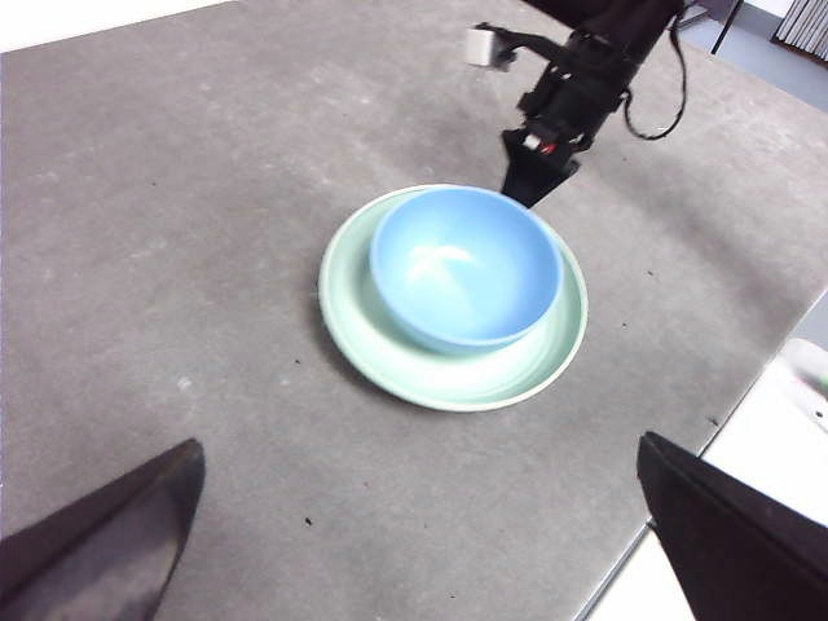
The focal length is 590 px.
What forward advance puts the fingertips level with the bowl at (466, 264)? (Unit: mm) 402
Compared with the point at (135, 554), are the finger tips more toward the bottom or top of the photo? top
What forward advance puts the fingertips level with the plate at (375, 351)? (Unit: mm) 296
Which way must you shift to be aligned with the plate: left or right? left
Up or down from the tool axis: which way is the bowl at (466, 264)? down
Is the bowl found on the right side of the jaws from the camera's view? yes
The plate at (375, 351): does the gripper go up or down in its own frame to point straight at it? down
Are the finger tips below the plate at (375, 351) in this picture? yes
